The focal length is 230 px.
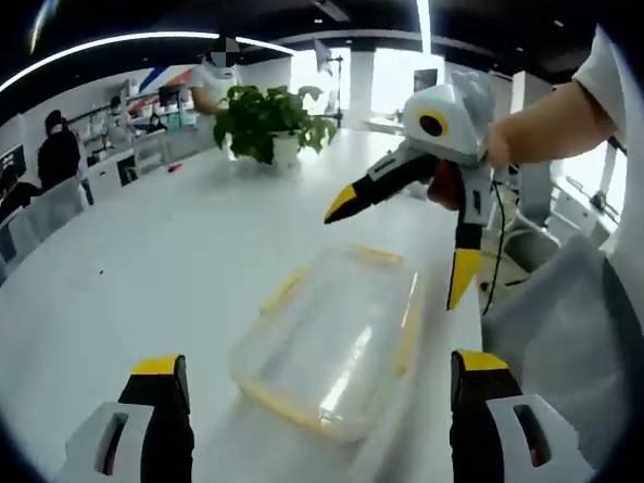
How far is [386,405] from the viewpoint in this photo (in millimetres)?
164

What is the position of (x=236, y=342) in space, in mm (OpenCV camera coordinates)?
(-91, 107, 216)

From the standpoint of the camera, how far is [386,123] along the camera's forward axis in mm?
3188

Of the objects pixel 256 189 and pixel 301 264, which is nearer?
pixel 301 264

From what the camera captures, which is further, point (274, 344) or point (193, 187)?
point (193, 187)

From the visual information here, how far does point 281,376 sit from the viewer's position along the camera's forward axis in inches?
7.44

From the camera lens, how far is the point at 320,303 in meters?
0.27

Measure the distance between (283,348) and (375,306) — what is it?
0.12 metres

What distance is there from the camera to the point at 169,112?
10.729 feet

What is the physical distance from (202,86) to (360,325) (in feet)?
5.33

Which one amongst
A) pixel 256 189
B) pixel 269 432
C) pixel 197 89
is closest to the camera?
pixel 269 432

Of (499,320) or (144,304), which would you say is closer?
(499,320)

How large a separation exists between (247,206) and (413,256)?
0.35 m

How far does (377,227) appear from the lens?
1.384 ft

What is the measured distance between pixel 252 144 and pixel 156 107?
4762 mm

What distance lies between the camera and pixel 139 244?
1.162ft

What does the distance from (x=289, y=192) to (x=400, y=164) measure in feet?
1.19

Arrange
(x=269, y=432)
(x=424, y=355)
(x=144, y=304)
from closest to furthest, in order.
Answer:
(x=269, y=432)
(x=424, y=355)
(x=144, y=304)

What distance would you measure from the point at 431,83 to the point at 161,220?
3.04 meters

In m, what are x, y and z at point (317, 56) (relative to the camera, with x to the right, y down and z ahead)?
(-0.032, -1.562, 1.485)

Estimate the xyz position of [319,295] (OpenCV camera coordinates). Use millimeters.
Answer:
(-3, 67, 279)

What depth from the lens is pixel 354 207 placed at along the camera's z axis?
0.806ft

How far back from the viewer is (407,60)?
145.44 inches
